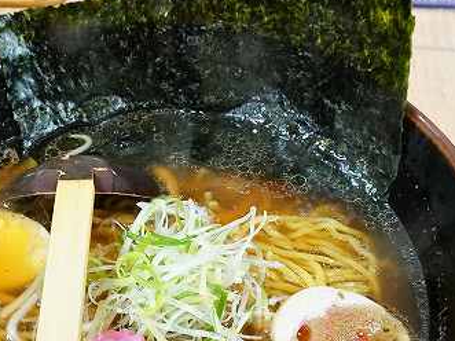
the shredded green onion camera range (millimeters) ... 278
